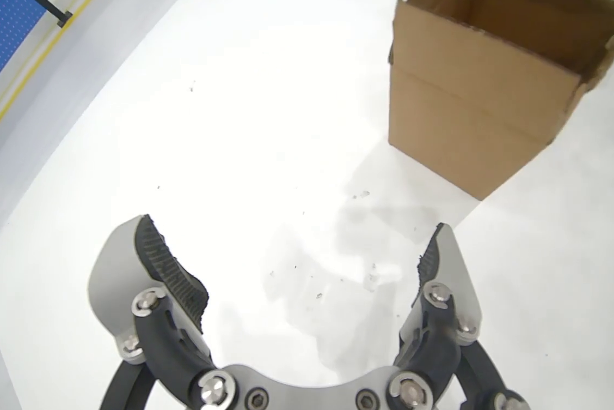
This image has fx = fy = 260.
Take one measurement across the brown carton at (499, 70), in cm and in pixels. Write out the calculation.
Physical span ≈ 7.3 cm
Endpoints: (396, 9), (570, 113)
Apparent span = √((570 - 396)² + (113 - 9)²) = 203 px
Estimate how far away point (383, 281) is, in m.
0.182
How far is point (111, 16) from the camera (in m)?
1.597
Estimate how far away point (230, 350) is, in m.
0.198
